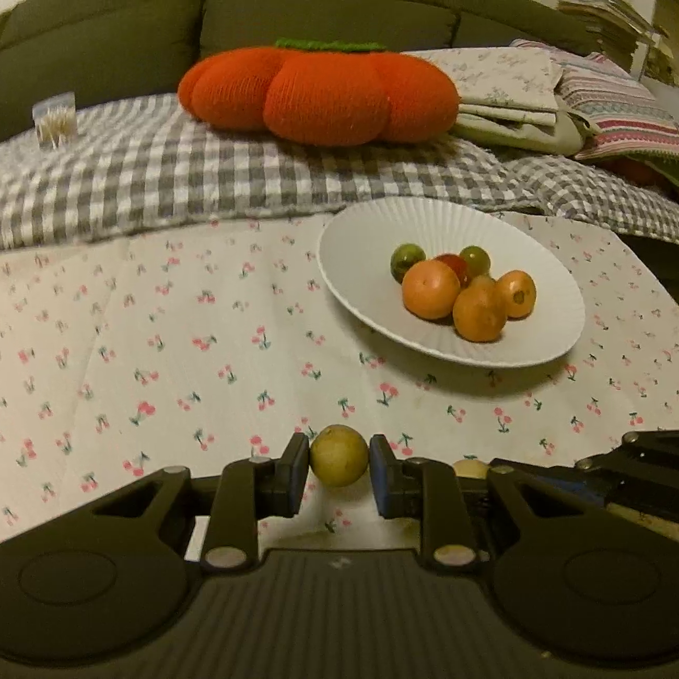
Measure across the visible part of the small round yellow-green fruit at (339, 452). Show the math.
Real size ≈ 2.5 cm
Endpoints: (339, 424), (339, 488)
Size in the image = 488 - 424 = 64 px
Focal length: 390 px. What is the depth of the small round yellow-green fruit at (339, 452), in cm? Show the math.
Distance from the camera = focal length · real size / size in the image = 390 · 2.5 / 64 = 15.2 cm
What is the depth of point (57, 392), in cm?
21.2
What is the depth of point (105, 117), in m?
0.516
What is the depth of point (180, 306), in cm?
27.8
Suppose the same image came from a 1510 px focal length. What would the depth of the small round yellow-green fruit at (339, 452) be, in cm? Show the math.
Distance from the camera = focal length · real size / size in the image = 1510 · 2.5 / 64 = 59.0 cm
